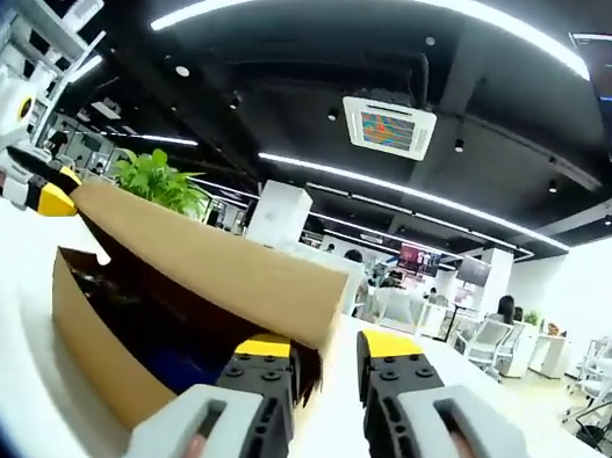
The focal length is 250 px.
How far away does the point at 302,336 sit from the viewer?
93mm

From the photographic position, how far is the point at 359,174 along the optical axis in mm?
3997

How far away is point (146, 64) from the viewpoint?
2397 millimetres

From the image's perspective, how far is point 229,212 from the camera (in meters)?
5.439

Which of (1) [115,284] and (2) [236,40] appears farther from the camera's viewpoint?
(2) [236,40]

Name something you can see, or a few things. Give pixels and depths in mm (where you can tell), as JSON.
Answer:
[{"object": "plant", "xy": [162, 182], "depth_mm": 659}, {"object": "box", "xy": [92, 344]}]

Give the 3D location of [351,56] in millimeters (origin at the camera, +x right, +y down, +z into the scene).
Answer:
(400, -1611, 1833)

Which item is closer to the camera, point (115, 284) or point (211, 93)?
point (115, 284)

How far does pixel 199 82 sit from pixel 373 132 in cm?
248.7

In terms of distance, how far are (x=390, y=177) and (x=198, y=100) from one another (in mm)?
3389

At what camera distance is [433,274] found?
3.027 meters

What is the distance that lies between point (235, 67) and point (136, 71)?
77.55 inches

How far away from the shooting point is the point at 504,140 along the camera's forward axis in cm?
198.0

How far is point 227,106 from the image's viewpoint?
3178mm

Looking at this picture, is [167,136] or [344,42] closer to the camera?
[344,42]

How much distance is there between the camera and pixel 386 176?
383.1cm

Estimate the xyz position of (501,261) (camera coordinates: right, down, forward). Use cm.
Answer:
(468.2, 83.9, 448.8)

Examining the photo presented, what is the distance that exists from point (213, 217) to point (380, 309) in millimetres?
4328
